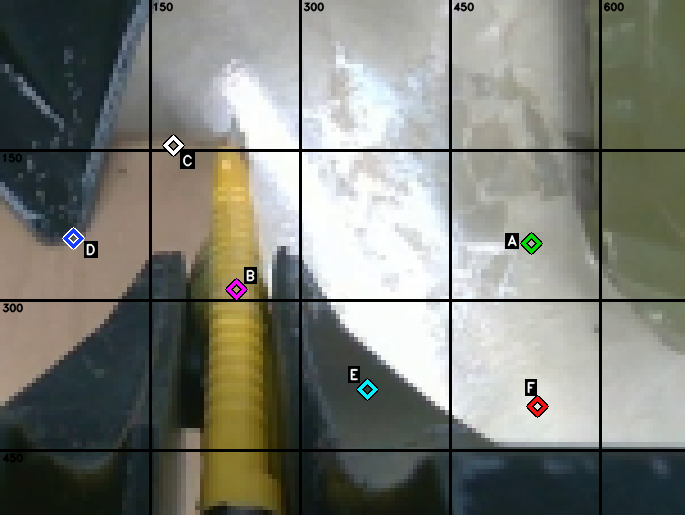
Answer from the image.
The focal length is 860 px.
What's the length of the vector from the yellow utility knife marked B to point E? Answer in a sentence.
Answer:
The real-world distance between the yellow utility knife marked B and point E is approximately 40 millimetres.
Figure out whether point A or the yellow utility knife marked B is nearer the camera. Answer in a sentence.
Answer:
From the camera's viewpoint, the closer of the yellow utility knife marked B and point A is the yellow utility knife marked B.
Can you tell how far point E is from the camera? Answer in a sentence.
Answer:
From the viewpoint of this photo, point E is 96 millimetres away.
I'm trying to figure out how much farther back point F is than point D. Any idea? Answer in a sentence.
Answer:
From the camera, point F is more distant than point D by 107 millimetres.
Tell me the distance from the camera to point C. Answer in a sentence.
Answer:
The image puts point C at a depth of 216 millimetres.
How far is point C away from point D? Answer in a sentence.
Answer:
The direct distance between point C and point D works out to 35 millimetres.
